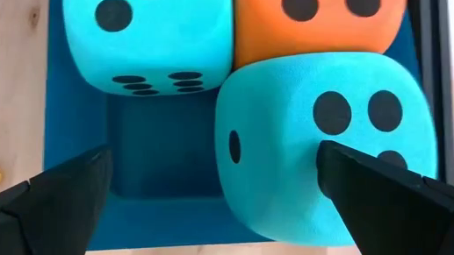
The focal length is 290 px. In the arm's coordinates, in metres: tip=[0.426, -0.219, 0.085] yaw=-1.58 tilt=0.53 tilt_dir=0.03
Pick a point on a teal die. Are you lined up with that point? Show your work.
Teal die: pixel (301, 99)
Where the gripper would land: (218, 158)
Error right in the image ~ 0.032 m
Error up in the image ~ 0.023 m
Image right, in the arm's axes = (cos(yaw), sin(yaw)) = (cos(-1.58), sin(-1.58)) = (-0.009, -1.000)
Image up, in the arm's axes = (-sin(yaw), cos(yaw)) = (1.000, -0.009)
Move = error right * image right + error up * image up = 0.032 * (-0.009, -1.000) + 0.023 * (1.000, -0.009) = (0.023, -0.032) m
Target = tip + move = (0.426, -0.219) + (0.023, -0.032) = (0.449, -0.251) m
Distance to move = sqrt(0.023**2 + (-0.032)**2) = 0.039 m
Lined up (within 0.02 m)? 0.039 >= 0.02, so no
